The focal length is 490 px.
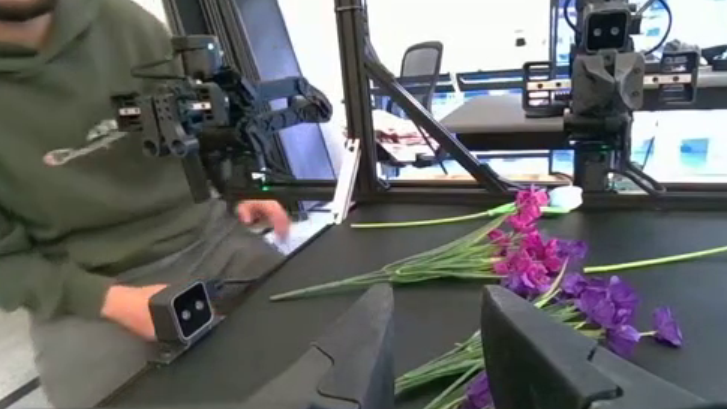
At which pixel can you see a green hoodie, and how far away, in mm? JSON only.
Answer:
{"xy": [50, 147], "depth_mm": 561}

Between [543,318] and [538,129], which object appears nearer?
[543,318]

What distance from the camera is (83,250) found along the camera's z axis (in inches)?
23.72

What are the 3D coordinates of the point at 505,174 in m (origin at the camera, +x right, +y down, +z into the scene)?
(0.248, -0.052, 0.827)

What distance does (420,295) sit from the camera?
49.0cm

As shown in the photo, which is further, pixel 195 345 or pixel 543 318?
pixel 195 345

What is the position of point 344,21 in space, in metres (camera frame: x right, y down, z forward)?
(-0.027, -0.276, 0.748)

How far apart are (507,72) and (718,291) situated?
2820mm

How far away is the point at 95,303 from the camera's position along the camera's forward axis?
1.767 ft

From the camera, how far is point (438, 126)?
2.464ft

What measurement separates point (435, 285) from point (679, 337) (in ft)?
0.75

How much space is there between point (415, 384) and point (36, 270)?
1.468ft

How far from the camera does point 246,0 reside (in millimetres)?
3032

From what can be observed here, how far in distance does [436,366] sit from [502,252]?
17.9 centimetres

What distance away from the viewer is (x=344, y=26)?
0.75 meters

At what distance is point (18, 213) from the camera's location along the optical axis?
0.57 metres

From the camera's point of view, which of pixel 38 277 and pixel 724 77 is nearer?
pixel 38 277

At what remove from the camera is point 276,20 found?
328.8 centimetres
